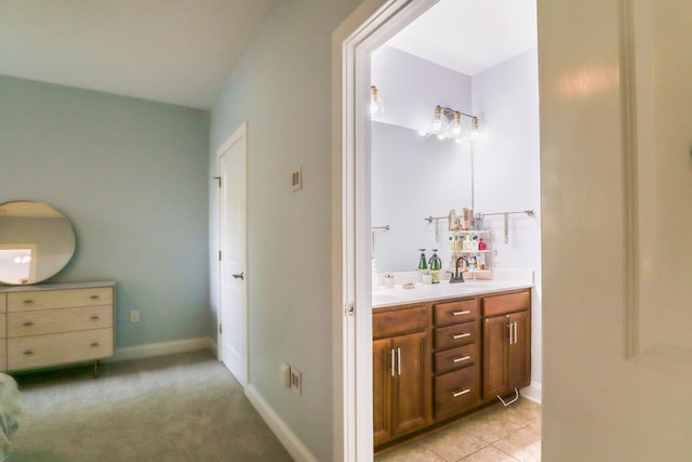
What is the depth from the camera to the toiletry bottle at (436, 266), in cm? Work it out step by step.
Opposite edges: (435, 249), (435, 283)
Real span across the line of sight ≈ 26.9 cm
Span in the image = 283 − 249 = 34 px
Focal length ≈ 340 px
Distance from the camera = focal length × real span ÷ span in the image = 340 × 26.9 ÷ 34 = 269.0 cm
